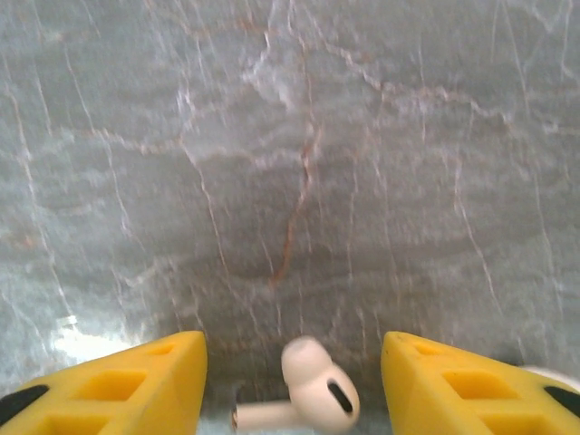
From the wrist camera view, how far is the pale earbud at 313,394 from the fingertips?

13 millimetres.

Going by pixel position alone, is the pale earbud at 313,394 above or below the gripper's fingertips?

Below.

